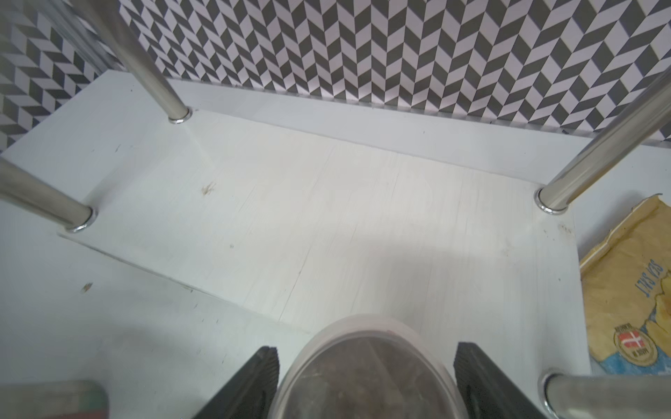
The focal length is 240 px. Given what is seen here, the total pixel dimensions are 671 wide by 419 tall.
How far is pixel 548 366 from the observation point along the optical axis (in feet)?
0.564

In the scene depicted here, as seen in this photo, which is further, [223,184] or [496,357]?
[223,184]

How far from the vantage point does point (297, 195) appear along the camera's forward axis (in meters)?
0.254

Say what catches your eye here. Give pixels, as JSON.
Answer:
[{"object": "orange label", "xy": [363, 373]}]

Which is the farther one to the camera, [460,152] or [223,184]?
[460,152]

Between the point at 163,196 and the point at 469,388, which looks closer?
the point at 469,388

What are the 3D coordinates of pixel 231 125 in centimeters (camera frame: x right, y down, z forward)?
(-16.2, -11.7, 30.7)

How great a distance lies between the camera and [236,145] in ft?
0.953

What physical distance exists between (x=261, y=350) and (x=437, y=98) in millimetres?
417

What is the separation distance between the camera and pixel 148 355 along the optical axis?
24.0 cm

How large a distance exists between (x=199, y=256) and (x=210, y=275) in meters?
0.023

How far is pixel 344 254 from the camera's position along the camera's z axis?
0.220 metres

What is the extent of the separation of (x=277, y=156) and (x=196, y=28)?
31.5cm

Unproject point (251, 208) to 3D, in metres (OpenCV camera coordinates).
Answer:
(-0.109, -0.011, 0.247)

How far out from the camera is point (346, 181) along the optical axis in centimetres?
26.1

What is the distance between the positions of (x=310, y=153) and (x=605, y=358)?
34.4 centimetres

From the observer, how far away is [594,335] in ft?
0.699

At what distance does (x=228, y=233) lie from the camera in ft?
0.767
